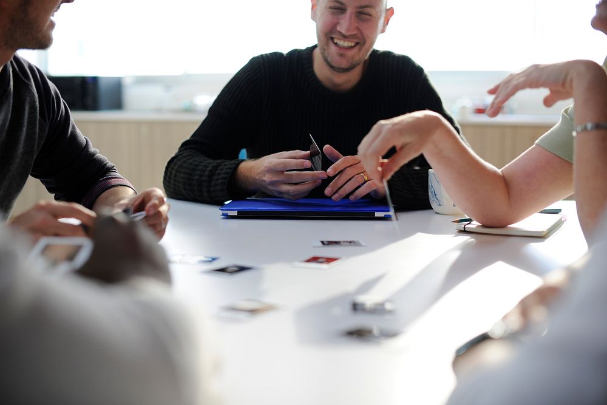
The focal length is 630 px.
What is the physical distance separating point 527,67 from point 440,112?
880 mm

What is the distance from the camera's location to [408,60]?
92.4 inches

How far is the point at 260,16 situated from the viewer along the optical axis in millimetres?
4176

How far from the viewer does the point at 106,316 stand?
0.38m

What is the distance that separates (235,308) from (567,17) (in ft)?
11.6

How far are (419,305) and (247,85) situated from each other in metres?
1.52

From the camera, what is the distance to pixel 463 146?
147 centimetres

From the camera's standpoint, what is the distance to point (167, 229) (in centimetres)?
148

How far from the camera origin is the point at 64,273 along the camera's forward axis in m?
0.41

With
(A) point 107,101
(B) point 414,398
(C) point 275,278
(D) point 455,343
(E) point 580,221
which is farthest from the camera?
(A) point 107,101

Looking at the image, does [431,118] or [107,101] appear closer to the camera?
[431,118]

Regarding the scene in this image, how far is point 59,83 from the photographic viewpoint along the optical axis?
13.6 ft

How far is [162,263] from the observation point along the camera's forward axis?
538 millimetres

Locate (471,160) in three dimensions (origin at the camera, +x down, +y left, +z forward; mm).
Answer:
(-99, -397, 1495)

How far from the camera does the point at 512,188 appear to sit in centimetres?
153

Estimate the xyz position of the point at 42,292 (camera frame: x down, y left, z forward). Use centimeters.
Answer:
(5, 15, 36)

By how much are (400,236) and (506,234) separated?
24 centimetres

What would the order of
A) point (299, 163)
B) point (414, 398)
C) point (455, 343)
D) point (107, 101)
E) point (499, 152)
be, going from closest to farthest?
point (414, 398), point (455, 343), point (299, 163), point (499, 152), point (107, 101)

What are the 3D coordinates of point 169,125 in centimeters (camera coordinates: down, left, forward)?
(-47, 83, 388)

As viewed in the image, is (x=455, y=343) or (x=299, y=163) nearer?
(x=455, y=343)

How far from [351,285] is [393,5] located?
330cm

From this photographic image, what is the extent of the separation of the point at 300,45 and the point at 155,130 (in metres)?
1.09

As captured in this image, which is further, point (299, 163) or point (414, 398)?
point (299, 163)
